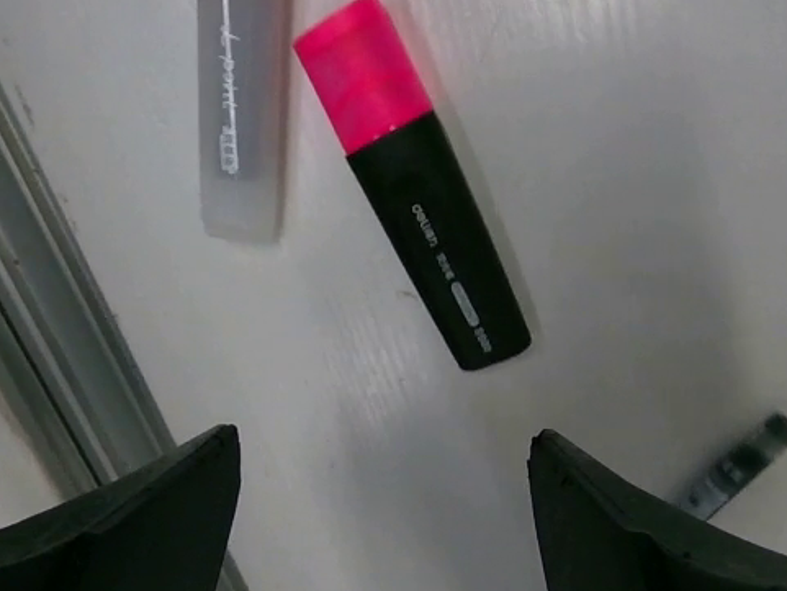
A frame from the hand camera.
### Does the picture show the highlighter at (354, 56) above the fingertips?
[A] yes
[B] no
A

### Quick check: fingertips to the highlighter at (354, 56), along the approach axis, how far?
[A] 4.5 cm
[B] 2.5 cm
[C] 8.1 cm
C

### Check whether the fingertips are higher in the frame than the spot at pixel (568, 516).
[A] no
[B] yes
B

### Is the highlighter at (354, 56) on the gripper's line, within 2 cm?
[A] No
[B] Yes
A

